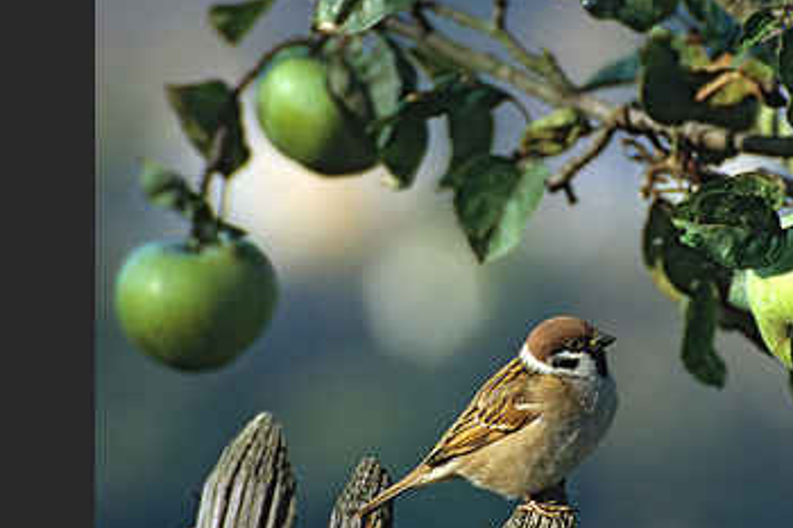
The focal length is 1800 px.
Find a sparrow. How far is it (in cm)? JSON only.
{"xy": [526, 420], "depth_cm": 74.7}
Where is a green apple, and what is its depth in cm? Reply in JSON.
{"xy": [195, 300], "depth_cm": 85.5}
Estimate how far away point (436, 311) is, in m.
0.93
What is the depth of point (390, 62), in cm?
88.8
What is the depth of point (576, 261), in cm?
90.8
